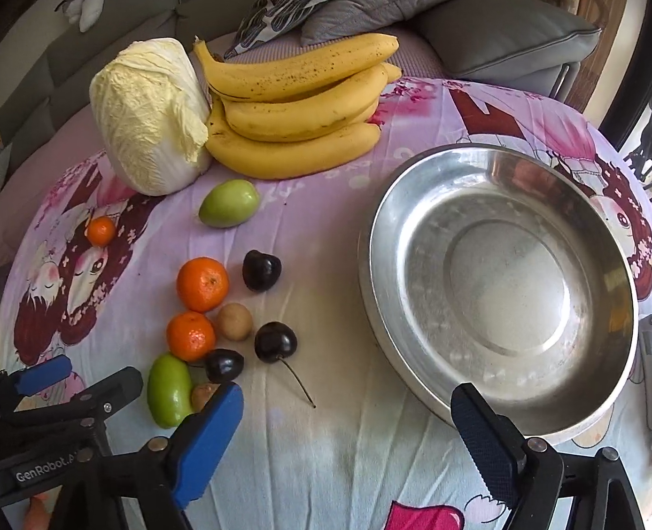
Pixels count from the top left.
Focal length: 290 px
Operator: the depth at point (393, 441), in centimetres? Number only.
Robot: 14.7
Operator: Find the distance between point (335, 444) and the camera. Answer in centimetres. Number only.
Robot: 14.8
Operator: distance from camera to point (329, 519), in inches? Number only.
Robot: 4.9
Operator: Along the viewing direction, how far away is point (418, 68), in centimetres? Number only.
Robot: 32.1
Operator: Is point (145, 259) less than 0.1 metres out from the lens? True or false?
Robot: false
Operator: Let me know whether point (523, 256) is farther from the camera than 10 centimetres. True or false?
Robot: true
